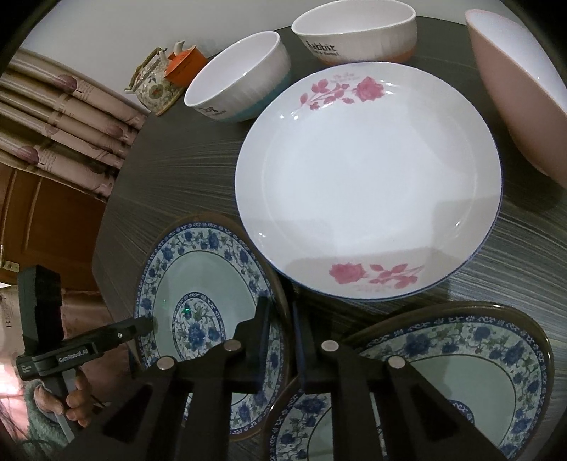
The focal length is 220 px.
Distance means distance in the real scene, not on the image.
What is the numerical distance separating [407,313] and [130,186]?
1.403 ft

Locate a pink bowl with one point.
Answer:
(513,88)

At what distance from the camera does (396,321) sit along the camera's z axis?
3.66 inches

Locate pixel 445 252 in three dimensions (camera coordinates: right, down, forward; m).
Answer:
(0.082, 0.006, 0.090)

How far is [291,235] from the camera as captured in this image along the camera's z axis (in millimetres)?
132

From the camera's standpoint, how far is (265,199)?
0.138m

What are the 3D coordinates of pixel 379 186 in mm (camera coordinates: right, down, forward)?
(56, -32, 117)

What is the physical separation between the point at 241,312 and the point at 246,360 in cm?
7.4

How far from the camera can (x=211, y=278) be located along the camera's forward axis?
0.553ft

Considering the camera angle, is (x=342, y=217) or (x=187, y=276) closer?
(x=342, y=217)

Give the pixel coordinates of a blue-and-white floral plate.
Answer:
(198, 277)

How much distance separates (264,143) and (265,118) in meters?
0.020

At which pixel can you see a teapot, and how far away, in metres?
(152, 82), 0.277 metres

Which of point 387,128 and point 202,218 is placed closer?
point 387,128

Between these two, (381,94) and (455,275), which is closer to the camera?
(455,275)

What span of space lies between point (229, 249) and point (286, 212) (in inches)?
2.10

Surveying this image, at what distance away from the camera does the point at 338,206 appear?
0.411 ft

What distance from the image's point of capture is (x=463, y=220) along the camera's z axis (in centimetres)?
8.9

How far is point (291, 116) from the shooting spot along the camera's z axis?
14.1 centimetres

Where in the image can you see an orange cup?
[184, 64]

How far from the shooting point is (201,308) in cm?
16.8
